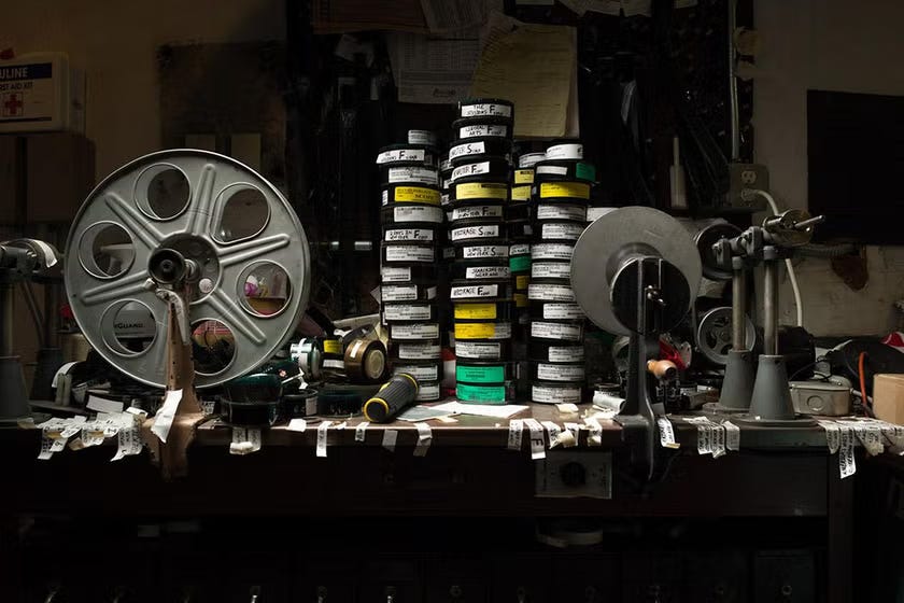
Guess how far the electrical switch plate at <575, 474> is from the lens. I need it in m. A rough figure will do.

1.17 m

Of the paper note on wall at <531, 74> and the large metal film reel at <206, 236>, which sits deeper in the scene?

the paper note on wall

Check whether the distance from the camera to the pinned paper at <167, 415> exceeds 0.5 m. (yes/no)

yes

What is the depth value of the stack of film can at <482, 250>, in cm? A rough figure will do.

130 cm

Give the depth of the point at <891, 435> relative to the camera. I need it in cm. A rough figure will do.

114 cm

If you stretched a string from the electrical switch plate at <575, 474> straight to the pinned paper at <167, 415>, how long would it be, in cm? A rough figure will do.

61 cm

